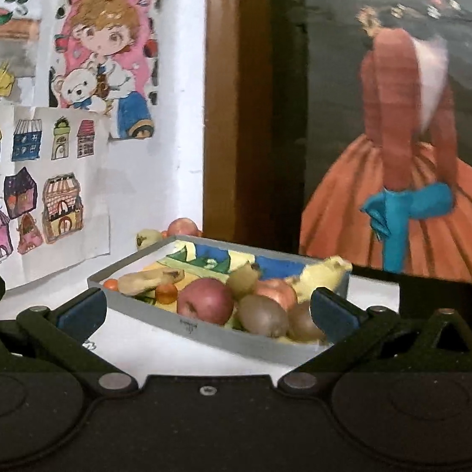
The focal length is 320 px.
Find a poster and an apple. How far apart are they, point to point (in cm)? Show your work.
Poster: pixel (408, 134), depth ≈ 65.5 cm
Apple: pixel (205, 300), depth ≈ 36.1 cm
Difference across the image ≈ 58.3 cm
Depth difference = 65.5 - 36.1 = 29.4 cm
Total distance = √(difference across the image² + depth difference²) = √(58.3² + 29.4²) = 65.3 cm
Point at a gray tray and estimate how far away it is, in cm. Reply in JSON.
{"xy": [218, 331], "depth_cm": 34.6}
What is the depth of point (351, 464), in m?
0.033
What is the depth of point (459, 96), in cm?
56.0
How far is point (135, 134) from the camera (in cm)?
59.7
